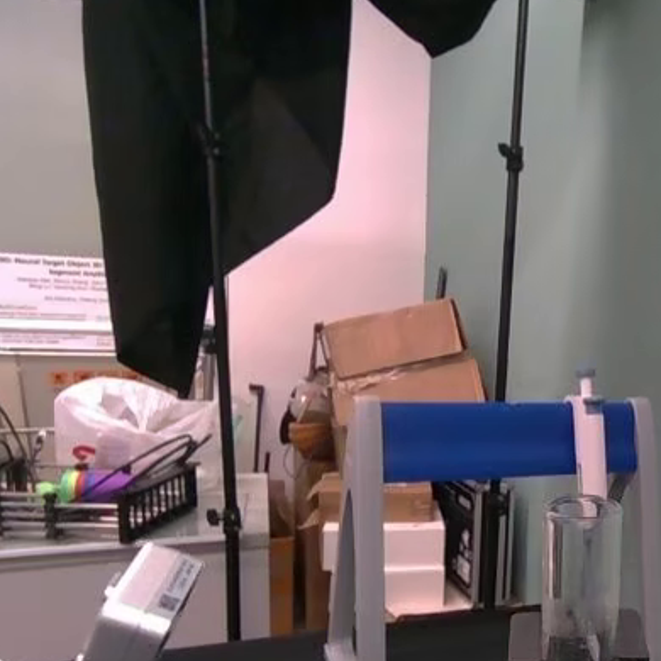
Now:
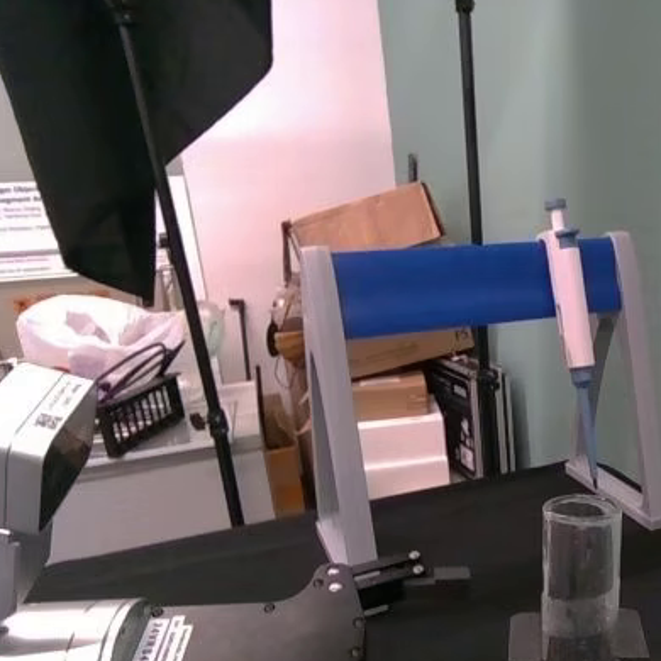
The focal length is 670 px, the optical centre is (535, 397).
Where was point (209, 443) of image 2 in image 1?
[219, 538]
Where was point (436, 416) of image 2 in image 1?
[438, 524]
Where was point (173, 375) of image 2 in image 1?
[193, 464]
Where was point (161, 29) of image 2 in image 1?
[242, 160]
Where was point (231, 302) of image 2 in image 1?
[251, 387]
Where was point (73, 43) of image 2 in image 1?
[165, 167]
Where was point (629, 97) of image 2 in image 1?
[655, 255]
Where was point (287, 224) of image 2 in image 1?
[319, 326]
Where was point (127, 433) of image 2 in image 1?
[142, 518]
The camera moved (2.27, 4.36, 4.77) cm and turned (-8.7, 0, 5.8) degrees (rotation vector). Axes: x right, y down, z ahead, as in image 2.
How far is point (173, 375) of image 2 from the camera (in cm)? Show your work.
In image 1: (193, 464)
Lens distortion: small
With the camera's turn undone = (193, 464) rotated by (8.7, 0, -5.8) degrees = (199, 396)
Disparity in x = 199 - 173 = 26 px
Pixels from centre = 199 - 535 = -336 px
Depth = (focal length * move right - pixels from centre * move ahead) / disparity = (670 * 2.27 - (-336) * 4.77) / 26 = (1520.9 - (-1602.72)) / 26 = 3123.62 / 26 = 120.1 cm
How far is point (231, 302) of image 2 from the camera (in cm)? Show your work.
In image 1: (251, 387)
Lens distortion: small
With the camera's turn undone = (251, 387) rotated by (8.7, 0, -5.8) degrees = (243, 314)
Disparity in x = 243 - 231 = 12 px
Pixels from centre = 243 - 535 = -292 px
Depth = (focal length * move right - pixels from centre * move ahead) / disparity = (670 * 2.27 - (-292) * 4.77) / 12 = (1520.9 - (-1392.84)) / 12 = 2913.74 / 12 = 242.8 cm
